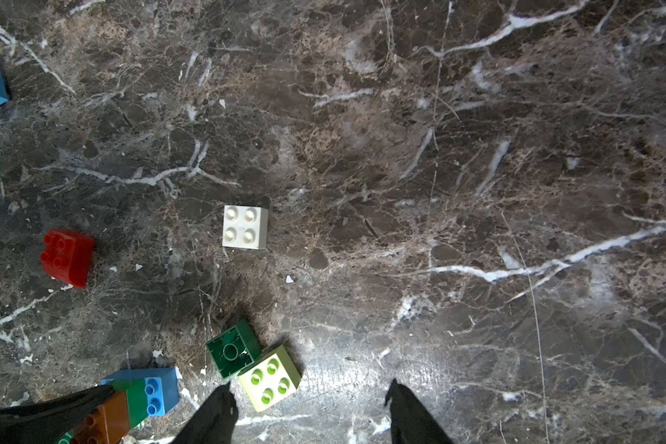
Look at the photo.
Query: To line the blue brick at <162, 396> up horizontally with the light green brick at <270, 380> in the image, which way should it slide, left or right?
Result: right
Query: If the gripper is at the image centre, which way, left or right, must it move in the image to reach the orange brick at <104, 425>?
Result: left
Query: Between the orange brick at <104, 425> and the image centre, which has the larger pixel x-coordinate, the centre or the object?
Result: the centre
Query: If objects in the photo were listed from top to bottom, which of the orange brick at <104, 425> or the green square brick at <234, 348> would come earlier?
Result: the green square brick
